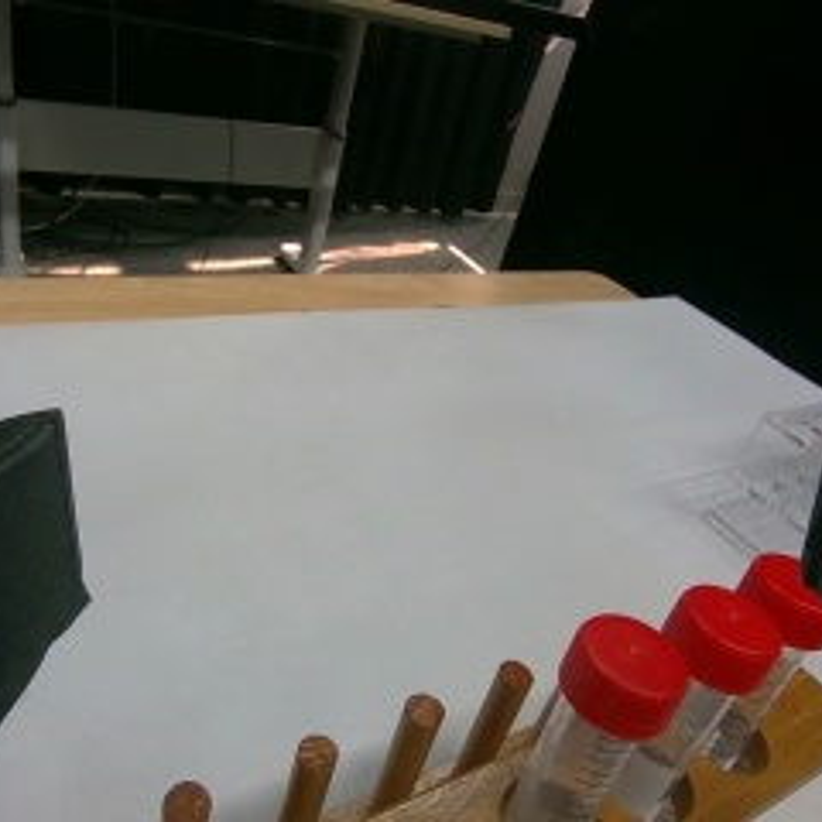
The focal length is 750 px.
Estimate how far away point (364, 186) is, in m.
2.492
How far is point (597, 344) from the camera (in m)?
0.581
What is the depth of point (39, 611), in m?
0.078
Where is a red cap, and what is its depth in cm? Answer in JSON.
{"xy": [625, 673], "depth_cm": 13.0}
